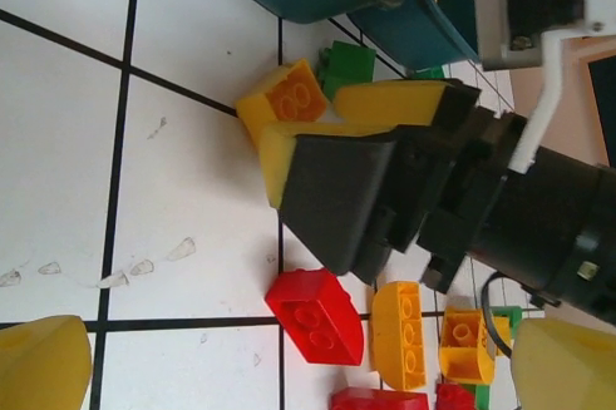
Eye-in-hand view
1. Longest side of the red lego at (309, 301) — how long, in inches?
I'd put the red lego at (309, 301) at 2.1 inches.
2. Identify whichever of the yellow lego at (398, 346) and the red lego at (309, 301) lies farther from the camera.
Probably the yellow lego.
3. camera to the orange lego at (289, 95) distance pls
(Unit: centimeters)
Somewhere near 25.4 centimeters.
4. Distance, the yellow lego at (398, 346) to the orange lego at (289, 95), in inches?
Somewhere around 6.4 inches.
